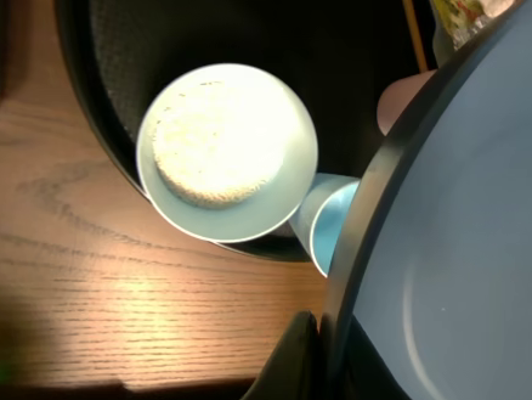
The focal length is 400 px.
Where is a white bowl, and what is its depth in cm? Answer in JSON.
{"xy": [237, 224], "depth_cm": 29.2}
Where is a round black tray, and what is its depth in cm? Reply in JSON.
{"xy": [153, 24], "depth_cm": 26.7}
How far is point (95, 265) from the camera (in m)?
0.29
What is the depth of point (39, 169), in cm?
26.2
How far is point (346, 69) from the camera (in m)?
0.33
